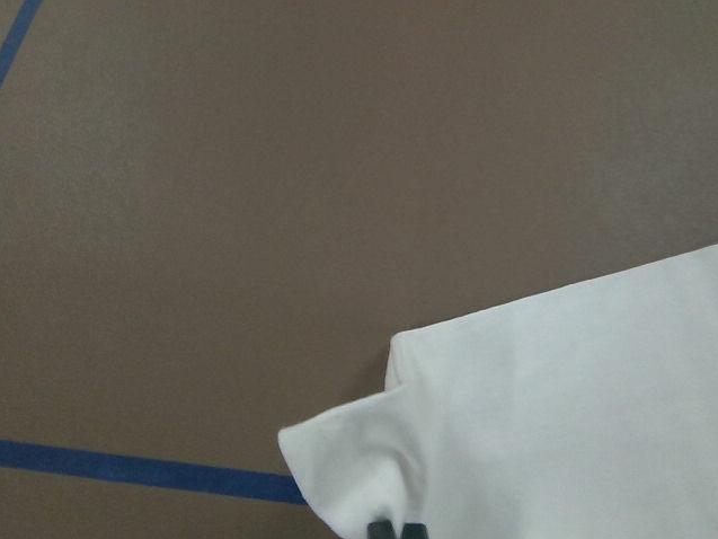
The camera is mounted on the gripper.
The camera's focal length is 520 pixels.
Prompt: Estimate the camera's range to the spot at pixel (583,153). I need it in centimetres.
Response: 25.7 cm

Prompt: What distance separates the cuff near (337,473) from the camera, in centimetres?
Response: 19.2 cm

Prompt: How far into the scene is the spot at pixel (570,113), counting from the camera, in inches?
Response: 10.5 in

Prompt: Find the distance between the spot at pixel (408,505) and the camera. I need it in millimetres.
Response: 188 mm

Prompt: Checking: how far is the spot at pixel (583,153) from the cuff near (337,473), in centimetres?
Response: 18.8 cm

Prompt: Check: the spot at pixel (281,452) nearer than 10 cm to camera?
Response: no

